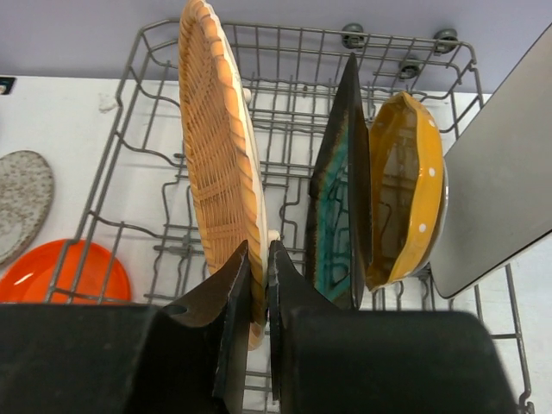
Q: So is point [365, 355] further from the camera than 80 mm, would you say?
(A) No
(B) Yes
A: A
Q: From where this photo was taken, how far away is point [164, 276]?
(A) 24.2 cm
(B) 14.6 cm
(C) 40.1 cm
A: C
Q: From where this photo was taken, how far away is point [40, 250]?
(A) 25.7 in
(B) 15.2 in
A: B
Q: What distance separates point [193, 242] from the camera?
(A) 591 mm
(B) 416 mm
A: B
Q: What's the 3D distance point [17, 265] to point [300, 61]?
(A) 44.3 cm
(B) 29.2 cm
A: A
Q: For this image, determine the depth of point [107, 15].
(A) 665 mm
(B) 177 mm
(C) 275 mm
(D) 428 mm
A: D
